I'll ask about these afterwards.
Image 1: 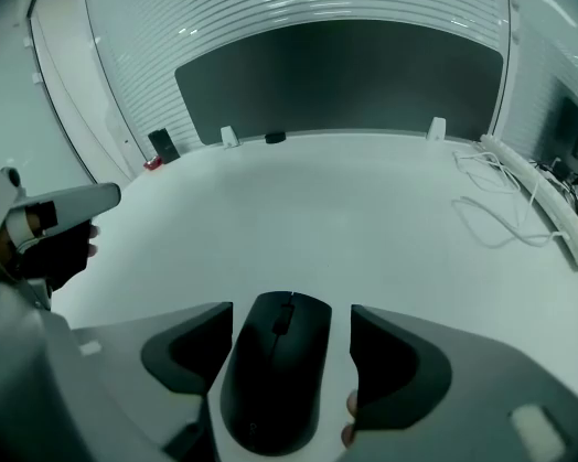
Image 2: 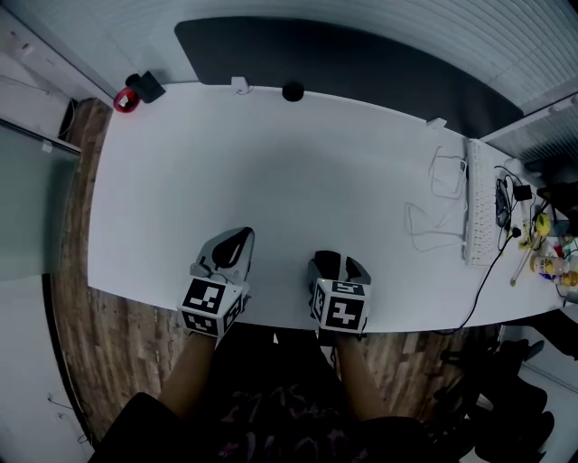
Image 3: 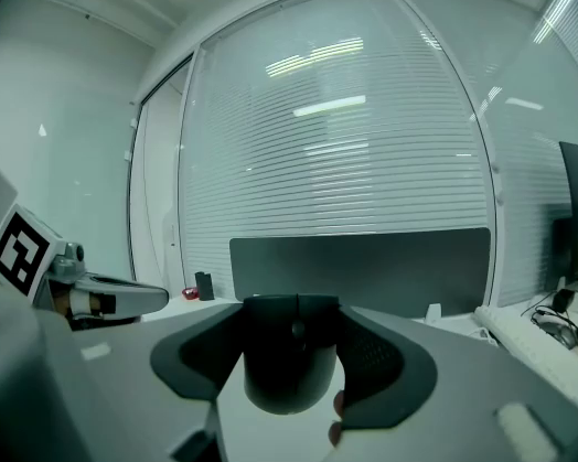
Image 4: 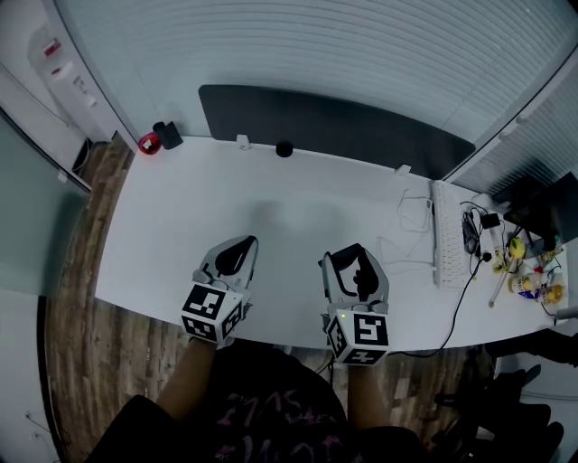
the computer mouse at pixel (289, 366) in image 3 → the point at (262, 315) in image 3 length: 3.7 cm
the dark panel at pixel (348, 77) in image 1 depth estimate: 25.2 cm
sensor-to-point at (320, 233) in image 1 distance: 17.9 cm
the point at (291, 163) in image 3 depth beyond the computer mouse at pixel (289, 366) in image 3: 41.4 cm
